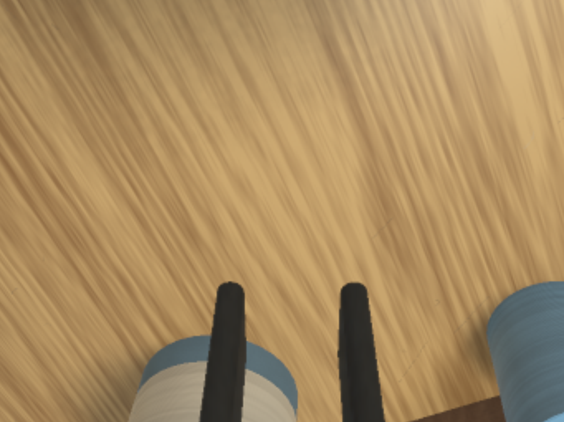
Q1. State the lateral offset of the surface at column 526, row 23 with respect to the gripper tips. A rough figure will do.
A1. Best guess: 0.07 m to the right.

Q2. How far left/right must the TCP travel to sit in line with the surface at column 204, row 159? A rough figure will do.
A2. That's 0.03 m to the left.

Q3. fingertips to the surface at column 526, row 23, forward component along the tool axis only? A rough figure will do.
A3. About 0.15 m, forward only.

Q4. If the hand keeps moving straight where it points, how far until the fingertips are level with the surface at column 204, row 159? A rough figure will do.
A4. Close to 0.15 m.

